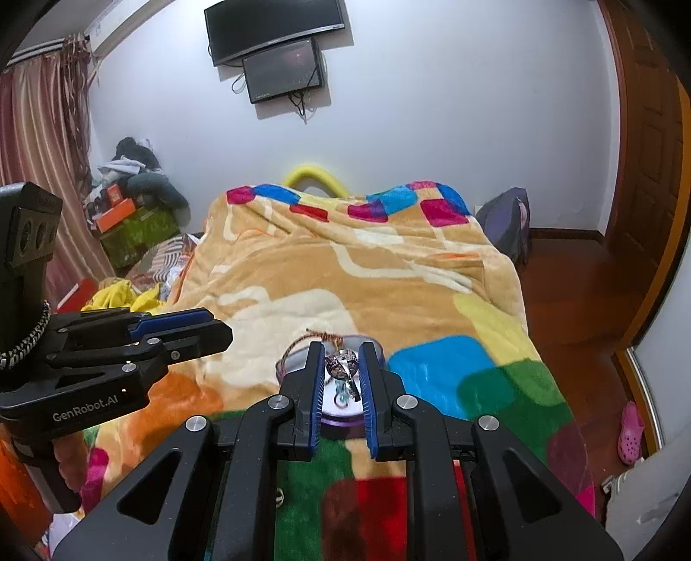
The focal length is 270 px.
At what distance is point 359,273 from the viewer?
1.225 ft

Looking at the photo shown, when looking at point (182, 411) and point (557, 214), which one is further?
point (557, 214)

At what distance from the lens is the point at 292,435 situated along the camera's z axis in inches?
2.67

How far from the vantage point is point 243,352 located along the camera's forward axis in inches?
11.88

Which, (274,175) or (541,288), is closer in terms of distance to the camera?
(541,288)

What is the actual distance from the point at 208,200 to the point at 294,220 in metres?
1.238

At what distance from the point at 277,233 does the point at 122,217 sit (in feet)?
4.223

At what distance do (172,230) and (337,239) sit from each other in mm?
1565

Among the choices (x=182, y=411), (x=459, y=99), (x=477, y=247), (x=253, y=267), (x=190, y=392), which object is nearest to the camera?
(x=182, y=411)

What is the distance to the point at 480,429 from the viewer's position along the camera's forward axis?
0.196 ft

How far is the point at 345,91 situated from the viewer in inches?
42.52

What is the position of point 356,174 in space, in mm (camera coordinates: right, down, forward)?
(106, -598, 1359)

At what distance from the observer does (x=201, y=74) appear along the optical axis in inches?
40.51

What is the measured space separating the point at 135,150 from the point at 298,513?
2044mm

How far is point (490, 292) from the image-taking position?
1.394ft

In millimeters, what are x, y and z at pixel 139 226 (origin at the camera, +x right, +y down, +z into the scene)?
(-1225, -368, 1304)

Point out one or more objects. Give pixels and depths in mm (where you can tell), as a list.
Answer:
- tin [290, 361]: 235 mm
- braided red bracelet [322, 335]

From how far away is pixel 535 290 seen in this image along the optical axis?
3.438 ft
